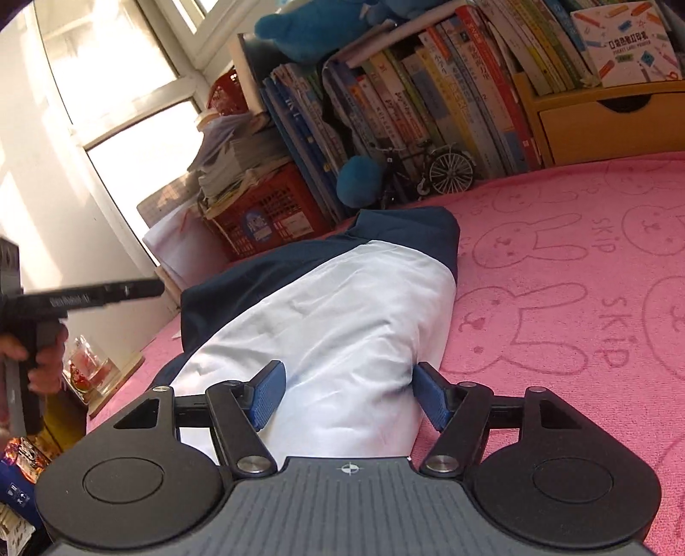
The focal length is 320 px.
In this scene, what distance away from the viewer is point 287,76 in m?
0.40

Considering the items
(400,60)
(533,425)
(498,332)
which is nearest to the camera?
(533,425)

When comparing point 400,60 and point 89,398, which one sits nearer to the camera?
point 400,60

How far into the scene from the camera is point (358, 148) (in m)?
0.43

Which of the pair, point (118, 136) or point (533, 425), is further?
point (118, 136)

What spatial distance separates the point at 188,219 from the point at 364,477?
79.6 cm

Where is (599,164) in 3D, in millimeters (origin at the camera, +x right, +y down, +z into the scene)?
(270, -141, 247)

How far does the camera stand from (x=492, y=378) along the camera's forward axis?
152 mm

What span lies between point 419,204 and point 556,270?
25.7cm

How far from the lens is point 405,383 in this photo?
124 millimetres

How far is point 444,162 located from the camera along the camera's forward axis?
39.2 cm

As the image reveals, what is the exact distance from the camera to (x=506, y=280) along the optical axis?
0.21 m

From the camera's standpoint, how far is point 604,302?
143 mm

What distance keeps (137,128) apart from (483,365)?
3.016 ft

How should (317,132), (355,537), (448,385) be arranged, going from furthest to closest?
(317,132) → (448,385) → (355,537)

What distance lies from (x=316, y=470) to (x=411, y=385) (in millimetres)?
78

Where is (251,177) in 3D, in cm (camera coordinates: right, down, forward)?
(-14.7, -17.6, 44.2)

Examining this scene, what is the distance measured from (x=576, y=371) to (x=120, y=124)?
0.94m

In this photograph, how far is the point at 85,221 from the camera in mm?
516

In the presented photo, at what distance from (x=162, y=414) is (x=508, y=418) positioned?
95 mm

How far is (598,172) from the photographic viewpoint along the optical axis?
24.6 centimetres

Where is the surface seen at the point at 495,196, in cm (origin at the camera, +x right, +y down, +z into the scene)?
(16.4, -11.1, 32.4)

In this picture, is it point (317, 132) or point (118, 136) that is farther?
point (118, 136)
